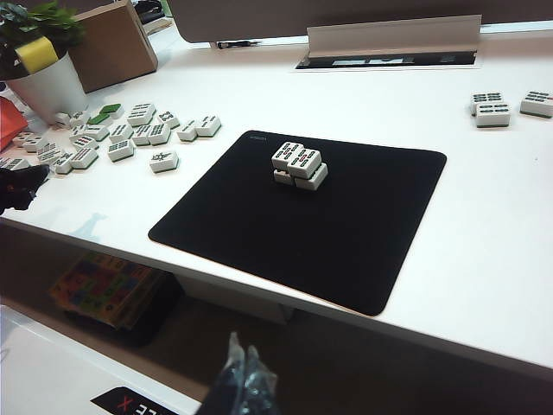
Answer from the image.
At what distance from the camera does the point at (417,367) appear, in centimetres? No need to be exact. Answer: Close to 107 centimetres.
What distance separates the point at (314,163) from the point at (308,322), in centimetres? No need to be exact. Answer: Roughly 80 centimetres.
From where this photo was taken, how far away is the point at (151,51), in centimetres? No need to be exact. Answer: Estimated at 109 centimetres.
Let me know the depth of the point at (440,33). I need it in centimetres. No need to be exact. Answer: About 81 centimetres from the camera.
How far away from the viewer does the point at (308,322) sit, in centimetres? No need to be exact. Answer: Depth: 124 centimetres.
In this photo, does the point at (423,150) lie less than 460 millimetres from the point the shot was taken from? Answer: No.
